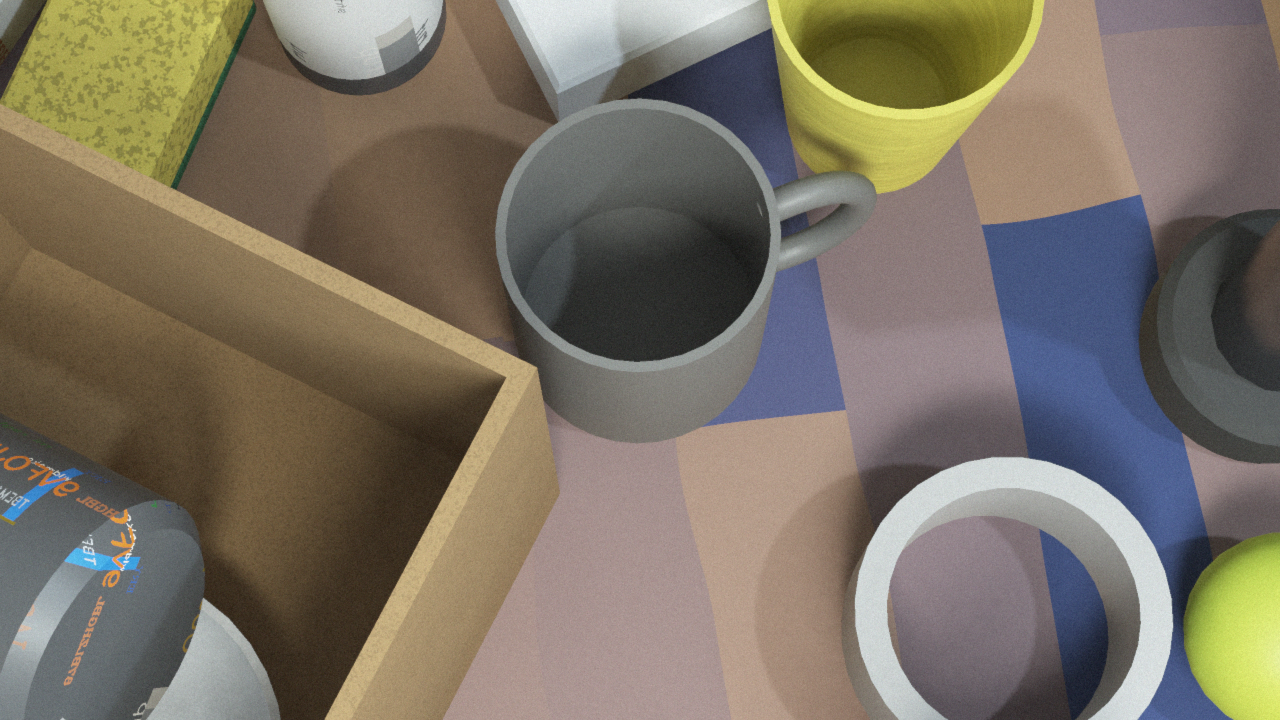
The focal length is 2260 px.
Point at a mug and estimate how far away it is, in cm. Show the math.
Location: (652, 263)
Opposite edges: (523, 155), (762, 333)
Span in pixels = √((762 − 523)² + (333 − 155)²) = 298 px
True span ≈ 8.9 cm
Depth = focal length × true span / span in pixels = 2260 × 8.9 / 298 = 67.5 cm
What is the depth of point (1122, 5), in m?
0.78
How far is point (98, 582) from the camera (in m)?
0.60
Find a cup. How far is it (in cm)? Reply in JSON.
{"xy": [895, 75], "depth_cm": 76.5}
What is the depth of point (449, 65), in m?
0.77
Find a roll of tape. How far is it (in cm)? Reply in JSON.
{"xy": [1058, 515], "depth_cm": 70.4}
